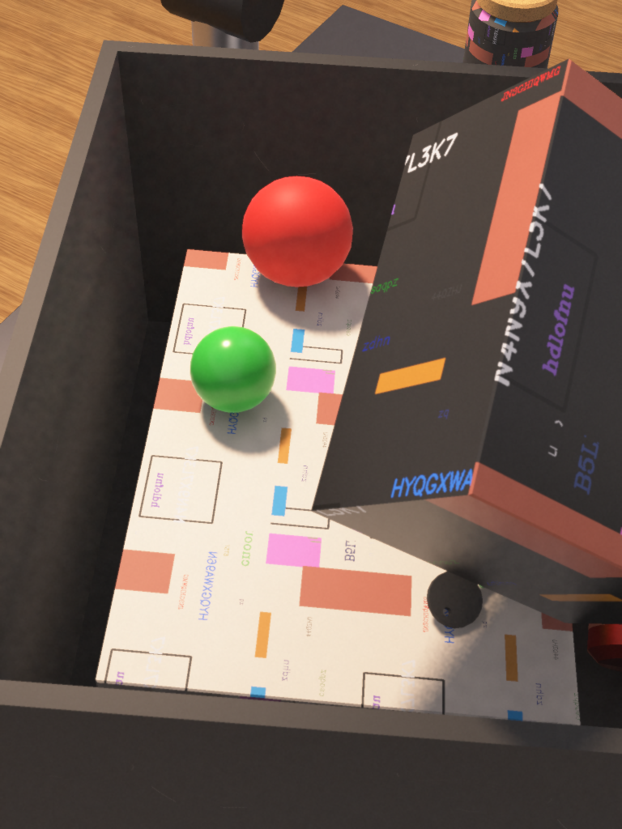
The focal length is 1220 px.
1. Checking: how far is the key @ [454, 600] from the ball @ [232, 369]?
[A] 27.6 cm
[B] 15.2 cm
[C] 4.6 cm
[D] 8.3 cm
B
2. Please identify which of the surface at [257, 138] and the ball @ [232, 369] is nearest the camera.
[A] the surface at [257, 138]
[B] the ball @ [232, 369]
B
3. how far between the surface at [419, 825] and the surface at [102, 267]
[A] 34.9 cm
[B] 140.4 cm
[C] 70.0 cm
A
